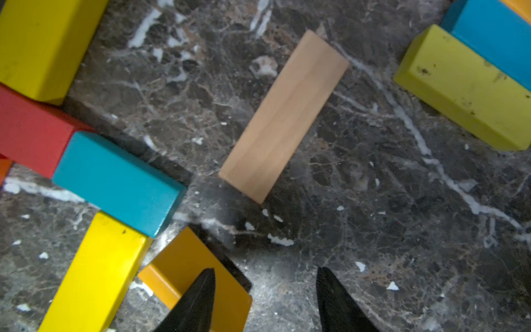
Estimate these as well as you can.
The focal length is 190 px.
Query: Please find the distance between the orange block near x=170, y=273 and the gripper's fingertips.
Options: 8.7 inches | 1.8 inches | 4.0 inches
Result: 1.8 inches
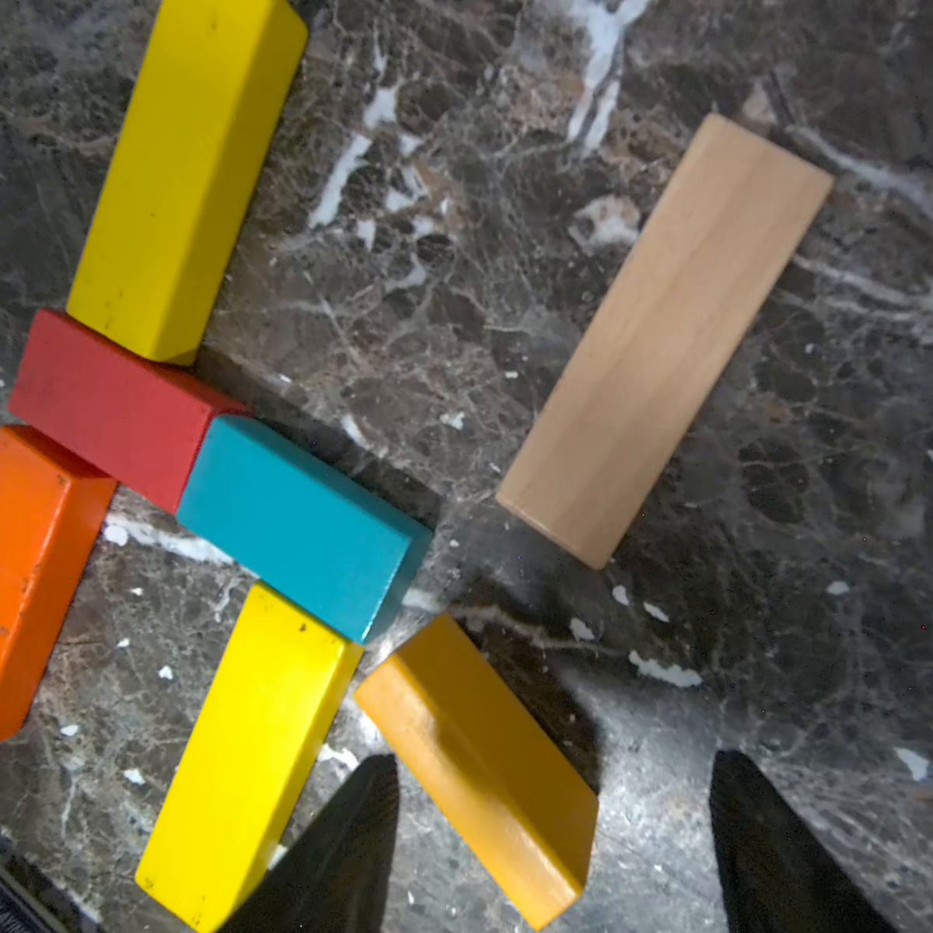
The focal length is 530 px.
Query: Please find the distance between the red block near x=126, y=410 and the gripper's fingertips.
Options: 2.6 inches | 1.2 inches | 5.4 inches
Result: 5.4 inches
